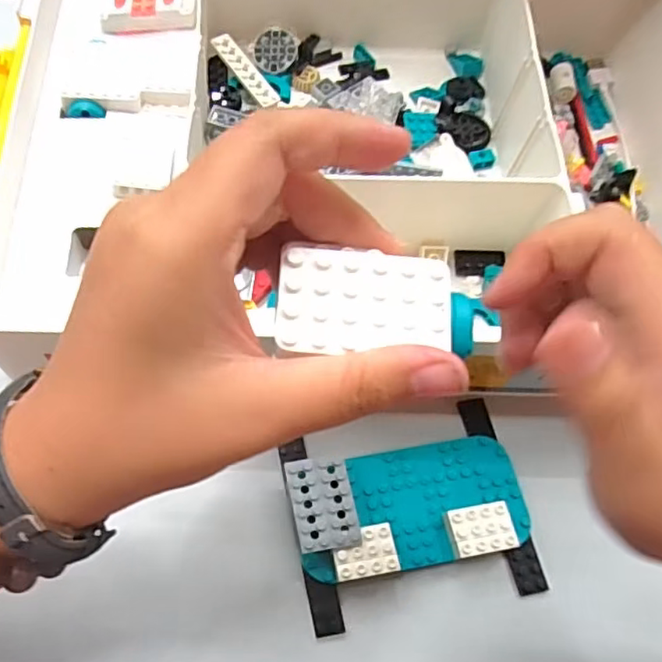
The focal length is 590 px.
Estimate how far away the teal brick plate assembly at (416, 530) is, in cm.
31.7
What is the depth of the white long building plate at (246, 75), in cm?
42.7
